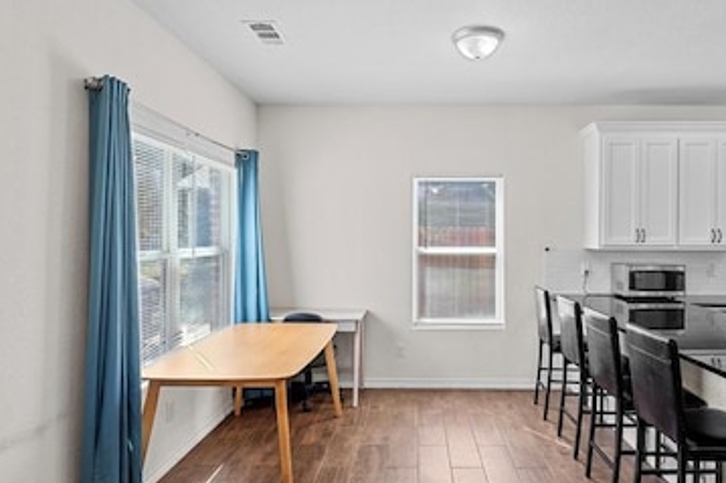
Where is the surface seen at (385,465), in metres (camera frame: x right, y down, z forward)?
(0.14, 1.32, 3.92)

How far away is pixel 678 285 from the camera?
17.6 ft

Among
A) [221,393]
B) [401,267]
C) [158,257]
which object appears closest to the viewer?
[158,257]

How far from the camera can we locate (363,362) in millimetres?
5922

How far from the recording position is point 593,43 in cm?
389

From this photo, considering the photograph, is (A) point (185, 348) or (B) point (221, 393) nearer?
(A) point (185, 348)

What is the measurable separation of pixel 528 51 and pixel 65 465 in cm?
333

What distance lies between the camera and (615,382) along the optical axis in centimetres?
315

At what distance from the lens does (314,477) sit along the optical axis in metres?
3.76

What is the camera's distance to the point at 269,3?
3.34 metres

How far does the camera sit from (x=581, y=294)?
18.5ft

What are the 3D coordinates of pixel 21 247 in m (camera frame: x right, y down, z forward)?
(-1.24, 0.02, 2.54)

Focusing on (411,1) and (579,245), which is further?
(579,245)

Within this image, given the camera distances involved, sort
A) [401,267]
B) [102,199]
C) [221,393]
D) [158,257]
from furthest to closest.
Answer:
[401,267] → [221,393] → [158,257] → [102,199]

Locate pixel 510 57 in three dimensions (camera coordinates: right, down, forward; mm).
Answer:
(963, -1196, 4235)

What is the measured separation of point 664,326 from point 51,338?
2.94 meters

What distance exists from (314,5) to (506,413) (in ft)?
10.9

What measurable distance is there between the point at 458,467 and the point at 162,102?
2.70m

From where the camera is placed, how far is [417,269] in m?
5.95

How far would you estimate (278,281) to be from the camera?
19.7 feet

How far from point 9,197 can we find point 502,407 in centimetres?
393

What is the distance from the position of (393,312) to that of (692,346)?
3299 mm

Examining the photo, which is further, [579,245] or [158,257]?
[579,245]
